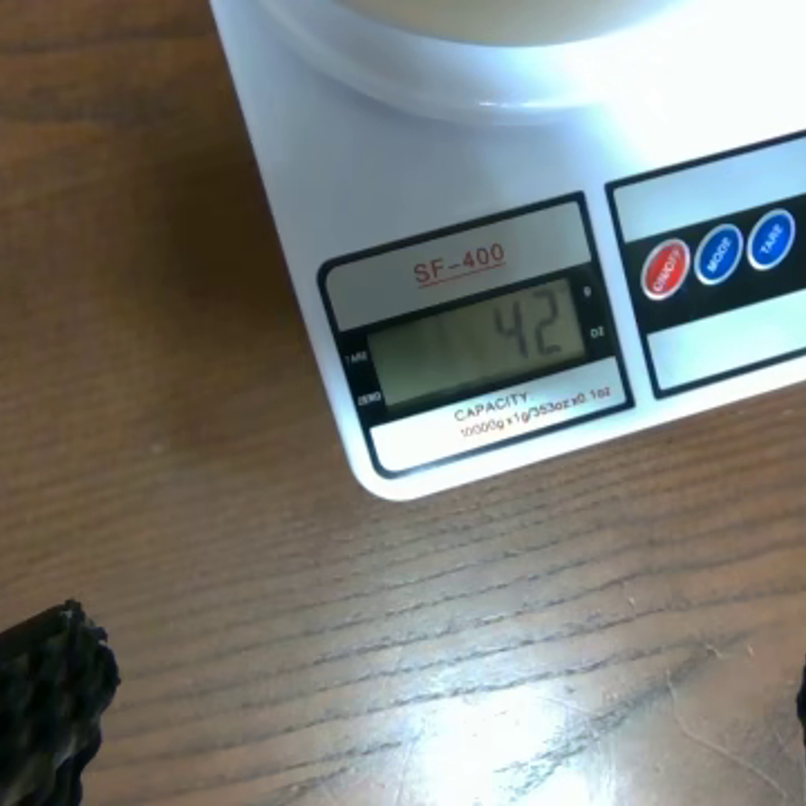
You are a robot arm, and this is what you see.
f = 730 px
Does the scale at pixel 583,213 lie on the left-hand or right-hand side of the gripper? Right.
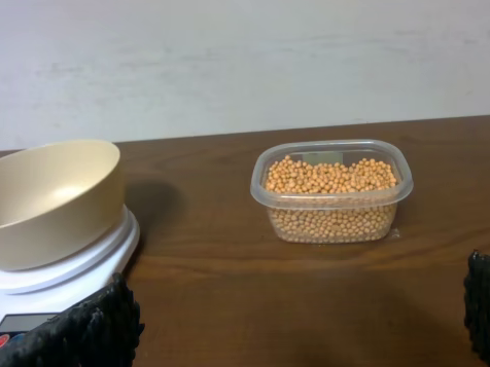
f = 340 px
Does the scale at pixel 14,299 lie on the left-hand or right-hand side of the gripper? Left.
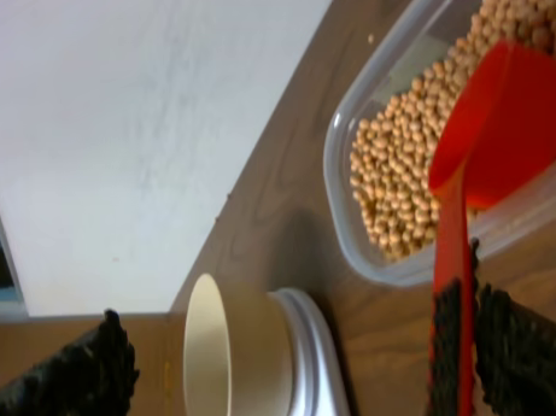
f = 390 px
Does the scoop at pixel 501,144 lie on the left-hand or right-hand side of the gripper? Right.
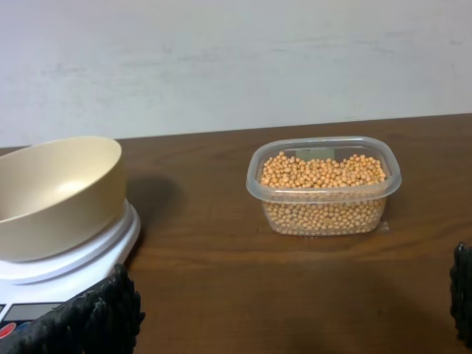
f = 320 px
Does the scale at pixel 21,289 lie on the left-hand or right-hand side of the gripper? Left.
